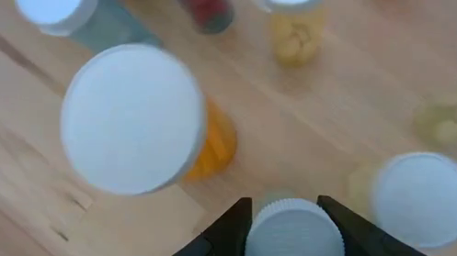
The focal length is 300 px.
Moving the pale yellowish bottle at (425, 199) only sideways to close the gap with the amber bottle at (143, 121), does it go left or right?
left

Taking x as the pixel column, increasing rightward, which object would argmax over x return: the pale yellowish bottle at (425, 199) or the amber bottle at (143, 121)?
the pale yellowish bottle

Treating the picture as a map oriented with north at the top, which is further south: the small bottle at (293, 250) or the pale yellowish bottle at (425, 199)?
the small bottle

